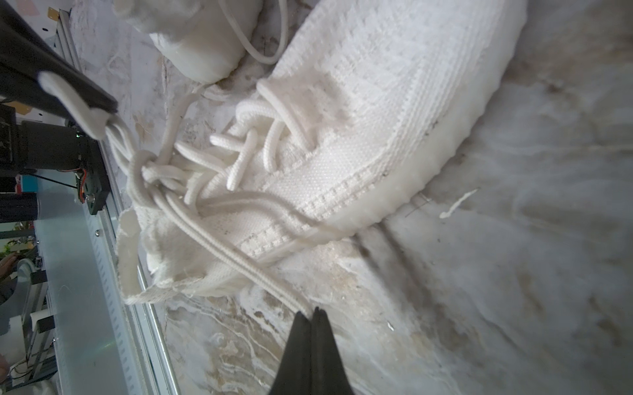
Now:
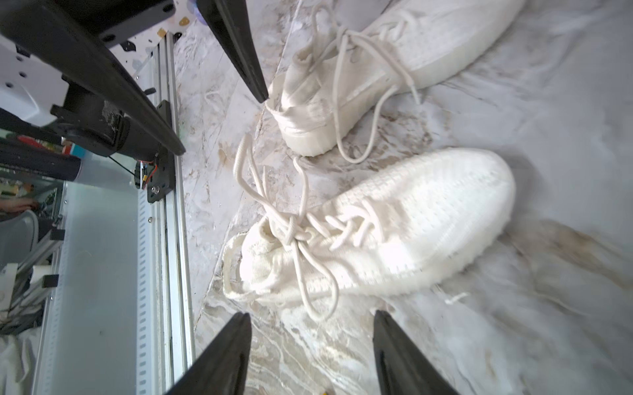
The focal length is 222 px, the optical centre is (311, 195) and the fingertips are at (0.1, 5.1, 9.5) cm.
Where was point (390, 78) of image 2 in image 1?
out of view
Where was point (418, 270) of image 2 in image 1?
[380, 177]
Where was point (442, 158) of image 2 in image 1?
out of view
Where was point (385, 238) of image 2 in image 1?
[312, 140]
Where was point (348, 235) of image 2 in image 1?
[249, 156]
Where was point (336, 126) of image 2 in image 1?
[228, 16]
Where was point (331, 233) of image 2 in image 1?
[225, 162]
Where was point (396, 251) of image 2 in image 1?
[337, 157]
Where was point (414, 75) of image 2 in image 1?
out of view
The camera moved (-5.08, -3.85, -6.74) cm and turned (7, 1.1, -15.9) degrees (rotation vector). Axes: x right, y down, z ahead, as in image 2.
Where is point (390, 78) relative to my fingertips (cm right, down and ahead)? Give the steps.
Same point in image 1: out of view, so can't triangulate
Depth: about 19.1 cm
Right of the camera: about 6.8 cm
Down from the camera: about -9.4 cm
From the fingertips = (right, down, depth) - fingertips = (6.8, -9.4, 19.1) - (0.1, 5.1, 9.5) = (6.7, -14.5, 9.6) cm
Is that point where the fingertips would close? no
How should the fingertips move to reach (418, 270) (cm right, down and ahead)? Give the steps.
Same point in image 1: (380, 177)
Lens distortion: small, but non-square pixels can throw off triangulation
Depth: about 15.9 cm
Right of the camera: about 7.7 cm
Down from the camera: about 5.0 cm
From the fingertips = (right, down, depth) - fingertips = (7.7, 5.0, 15.9) - (0.1, 5.1, 9.5) = (7.6, -0.1, 6.4) cm
Is that point where the fingertips would close? no
